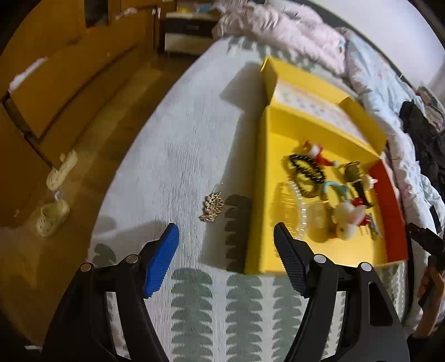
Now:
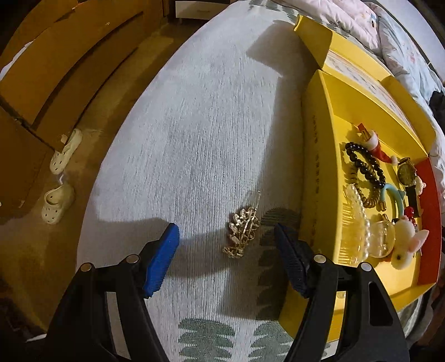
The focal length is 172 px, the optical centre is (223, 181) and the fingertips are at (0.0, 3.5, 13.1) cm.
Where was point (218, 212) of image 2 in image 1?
[198, 195]
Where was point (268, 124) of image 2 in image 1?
[230, 146]
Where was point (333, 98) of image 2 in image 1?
[279, 125]
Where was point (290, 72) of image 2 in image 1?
[250, 109]
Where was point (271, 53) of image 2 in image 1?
[238, 94]
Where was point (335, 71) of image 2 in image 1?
[282, 104]
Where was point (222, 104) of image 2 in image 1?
[201, 134]
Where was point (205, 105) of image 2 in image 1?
[190, 135]
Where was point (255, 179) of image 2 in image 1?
[221, 177]
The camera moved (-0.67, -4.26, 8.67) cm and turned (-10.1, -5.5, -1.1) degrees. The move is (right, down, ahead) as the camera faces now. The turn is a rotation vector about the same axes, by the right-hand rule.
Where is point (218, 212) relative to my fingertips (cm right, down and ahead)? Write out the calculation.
In image 1: (198, 195)
Lens distortion: small
Corrected for the turn = (198, 195) rotated by (10.1, 5.5, 1.1) degrees = (215, 164)
Parallax in y = 164 − 212 = -48 px
Pixels from centre = 164 − 181 = -17 px
Depth = (focal length × move down − pixels from centre × move ahead) / parallax = (172 × (-4.26) − (-17) × 8.67) / (-48) = (-732.72 − (-147.39)) / (-48) = -585.33 / (-48) = 12.2 cm
Right of the camera = (x − centre x) × depth / focal length = (218 − 223) × 12.2 / 172 = -0.4 cm
Down from the camera = (y − centre y) × depth / focal length = (212 − 181) × 12.2 / 172 = 2.2 cm
Offset = (right, down, depth) − fingertips = (-0.4, 2.2, 12.2) − (0.0, 3.5, 13.1) = (-0.4, -1.3, -0.9) cm
Would the fingertips close on that exact spot? maybe
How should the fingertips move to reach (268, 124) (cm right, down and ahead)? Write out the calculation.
In image 1: (230, 146)
Lens distortion: too large to triangulate
Estimated depth ≈ 15.3 cm
Right of the camera ≈ 4.3 cm
Down from the camera ≈ -5.3 cm
Offset = (right, down, depth) − fingertips = (4.3, -5.3, 15.3) − (0.0, 3.5, 13.1) = (4.3, -8.8, 2.2) cm
Would the fingertips close on that exact spot? no
